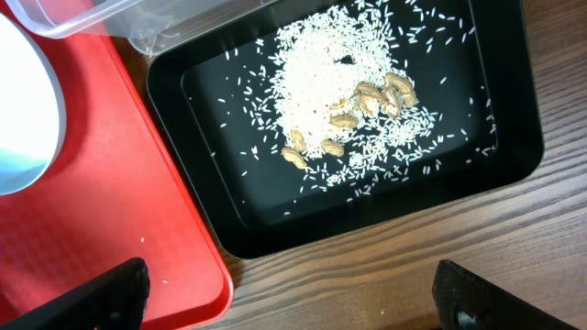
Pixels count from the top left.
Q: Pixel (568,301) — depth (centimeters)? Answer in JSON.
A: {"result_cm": 29.5}
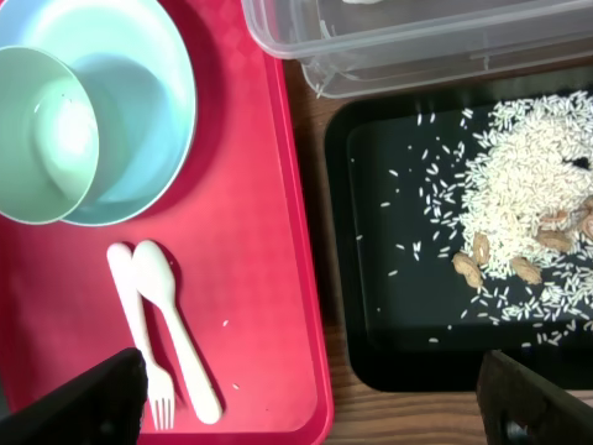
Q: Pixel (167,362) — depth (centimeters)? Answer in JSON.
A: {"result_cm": 33.8}
